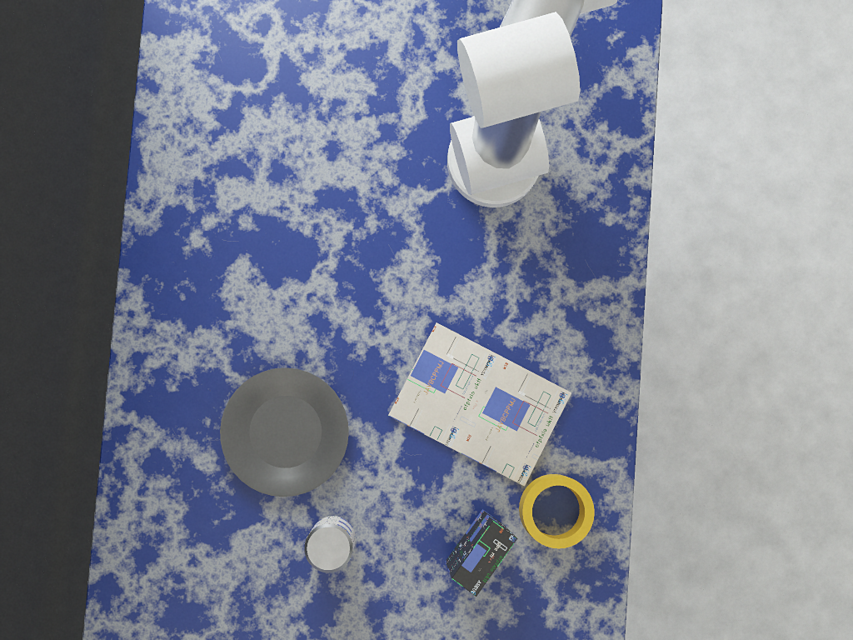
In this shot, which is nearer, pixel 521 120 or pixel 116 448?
pixel 521 120

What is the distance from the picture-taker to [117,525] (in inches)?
65.80

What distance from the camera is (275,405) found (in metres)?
1.688

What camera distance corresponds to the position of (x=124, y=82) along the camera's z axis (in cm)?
185.4

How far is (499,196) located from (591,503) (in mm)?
466

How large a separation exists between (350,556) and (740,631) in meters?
1.108

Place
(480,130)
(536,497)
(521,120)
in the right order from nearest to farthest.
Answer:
(521,120) < (480,130) < (536,497)

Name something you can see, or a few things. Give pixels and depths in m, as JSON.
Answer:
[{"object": "can", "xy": [330, 544], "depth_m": 1.558}]

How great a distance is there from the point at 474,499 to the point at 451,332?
0.812 feet

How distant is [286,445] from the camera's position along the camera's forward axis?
168.4 cm

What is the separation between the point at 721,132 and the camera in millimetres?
2405

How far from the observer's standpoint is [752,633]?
2.325 metres

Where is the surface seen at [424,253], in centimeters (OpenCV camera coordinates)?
(-0.3, -9.9, 171.6)

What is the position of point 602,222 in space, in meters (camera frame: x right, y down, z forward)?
(0.265, -0.146, 1.728)

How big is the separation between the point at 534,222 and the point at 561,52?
0.465m

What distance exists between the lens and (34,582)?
5.169ft

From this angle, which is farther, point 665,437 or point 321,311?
point 665,437

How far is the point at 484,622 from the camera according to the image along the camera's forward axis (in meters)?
1.676
